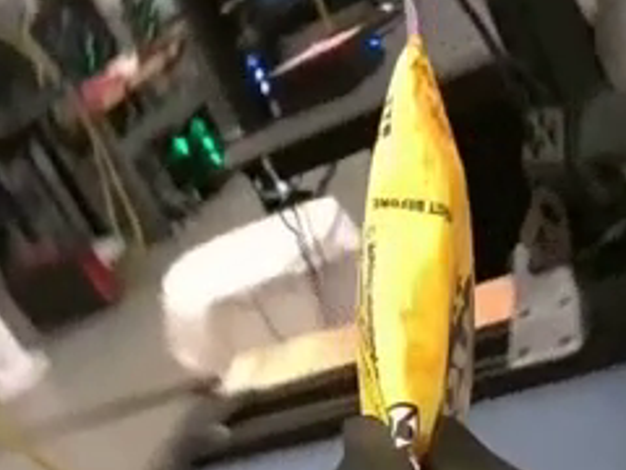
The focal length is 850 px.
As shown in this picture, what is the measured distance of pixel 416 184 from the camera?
0.366 ft

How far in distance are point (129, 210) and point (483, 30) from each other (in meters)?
4.077

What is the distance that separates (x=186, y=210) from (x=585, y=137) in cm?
433.3

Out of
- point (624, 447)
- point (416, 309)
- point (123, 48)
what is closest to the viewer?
point (416, 309)

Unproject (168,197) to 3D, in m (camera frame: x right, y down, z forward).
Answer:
(-0.758, -0.189, 4.513)

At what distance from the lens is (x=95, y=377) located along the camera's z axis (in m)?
3.464

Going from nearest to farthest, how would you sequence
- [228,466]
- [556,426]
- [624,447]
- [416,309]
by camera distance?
1. [416,309]
2. [624,447]
3. [556,426]
4. [228,466]

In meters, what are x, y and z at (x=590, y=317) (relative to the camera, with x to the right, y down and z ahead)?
(0.189, 0.056, 0.567)

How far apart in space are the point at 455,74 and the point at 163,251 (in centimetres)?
360.3

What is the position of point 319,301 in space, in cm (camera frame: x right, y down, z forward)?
(1.4, 13.7, 171.2)

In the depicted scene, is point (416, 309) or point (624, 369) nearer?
point (416, 309)

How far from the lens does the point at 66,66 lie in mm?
4467

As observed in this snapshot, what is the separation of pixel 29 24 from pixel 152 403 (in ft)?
7.608

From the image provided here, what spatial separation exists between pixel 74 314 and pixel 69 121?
0.999 meters

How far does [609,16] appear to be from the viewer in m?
1.034

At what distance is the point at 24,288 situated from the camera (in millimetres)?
4177

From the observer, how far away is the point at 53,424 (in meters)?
3.232

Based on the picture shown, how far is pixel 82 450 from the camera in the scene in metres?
2.961

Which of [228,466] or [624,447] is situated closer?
[624,447]

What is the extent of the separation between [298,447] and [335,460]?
4.9 centimetres

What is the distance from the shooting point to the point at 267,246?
1.867 meters

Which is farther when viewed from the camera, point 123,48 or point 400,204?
point 123,48

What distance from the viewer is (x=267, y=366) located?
78.0cm
